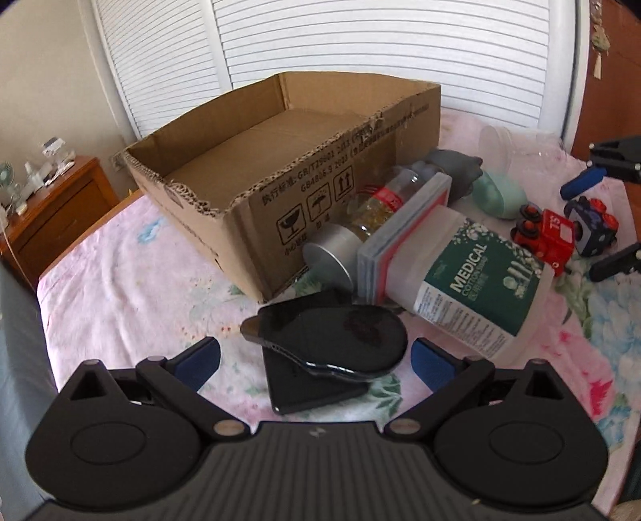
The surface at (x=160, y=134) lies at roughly 288 millimeters from the camera.
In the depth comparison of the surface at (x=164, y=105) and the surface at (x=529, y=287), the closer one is the surface at (x=529, y=287).
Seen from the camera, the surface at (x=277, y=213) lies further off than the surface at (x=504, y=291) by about 33 millimeters.
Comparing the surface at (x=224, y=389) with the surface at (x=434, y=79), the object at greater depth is the surface at (x=434, y=79).
